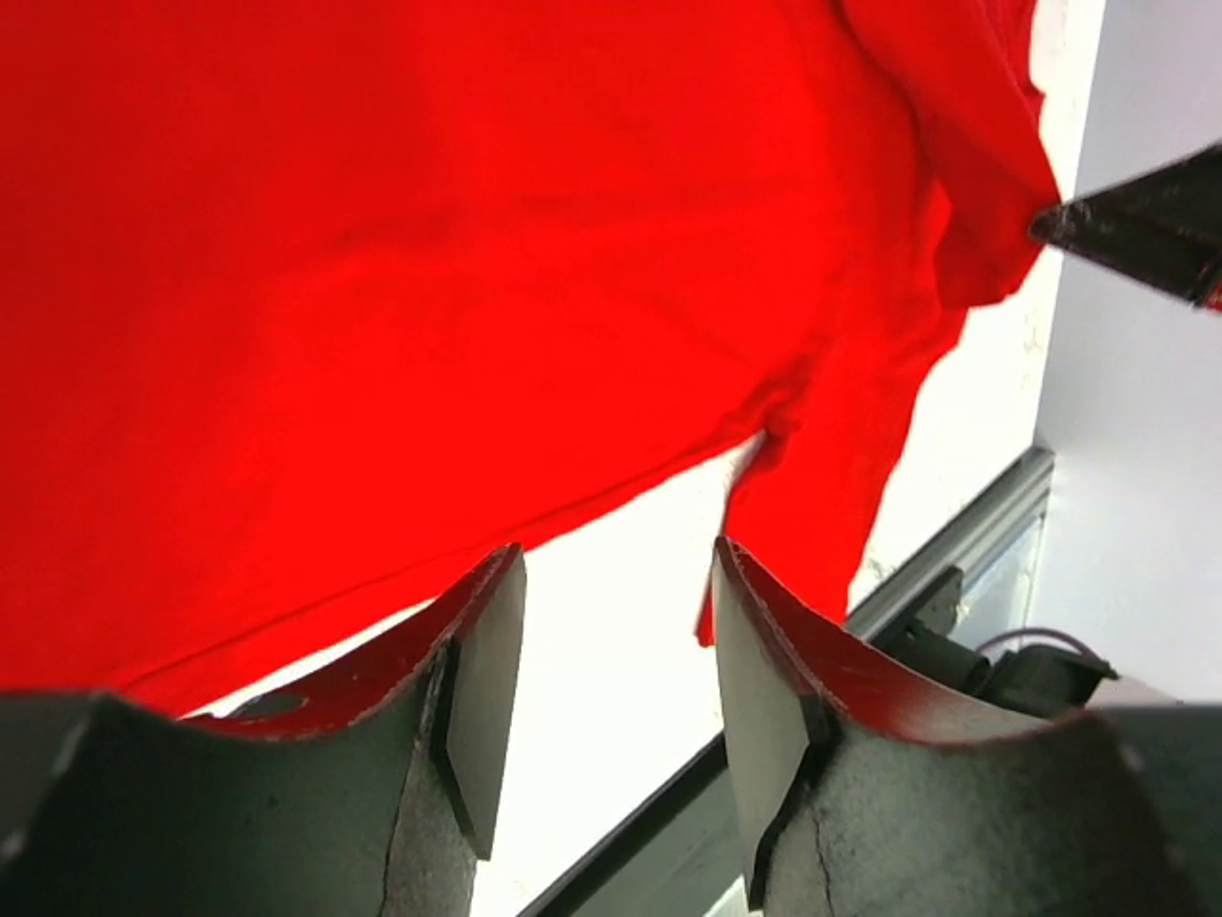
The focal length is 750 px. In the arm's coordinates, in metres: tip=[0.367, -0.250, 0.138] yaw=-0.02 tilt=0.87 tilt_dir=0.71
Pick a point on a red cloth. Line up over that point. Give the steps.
Red cloth: pixel (384, 285)
Spot straight below the gripper: (355, 423)
Gap right in the picture ≈ 0.014 m
Gap up in the picture ≈ 0.042 m
Picture right, in the arm's axes = (cos(yaw), sin(yaw)) = (cos(-0.02), sin(-0.02)) = (1.000, -0.020)
Picture up, in the arm's axes = (-sin(yaw), cos(yaw)) = (0.020, 1.000)
Move = gap right × picture right + gap up × picture up = 0.014 × (1.000, -0.020) + 0.042 × (0.020, 1.000) = (0.015, 0.042) m
Target = tip + move = (0.367, -0.250) + (0.015, 0.042) = (0.382, -0.208) m
Length of the move = √(0.015² + 0.042²) = 0.045 m
Lined up already (within 0.02 m)? 0.045 ≥ 0.02, so no
